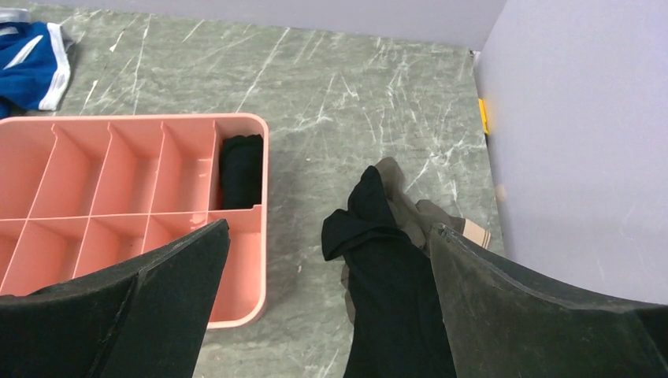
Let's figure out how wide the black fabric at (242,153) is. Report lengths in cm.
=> Probably around 4.8 cm.
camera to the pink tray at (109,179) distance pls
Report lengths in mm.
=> About 386 mm from the camera.
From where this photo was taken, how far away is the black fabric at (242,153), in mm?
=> Estimated at 405 mm.
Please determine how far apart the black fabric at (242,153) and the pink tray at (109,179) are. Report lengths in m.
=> It's about 0.151 m.
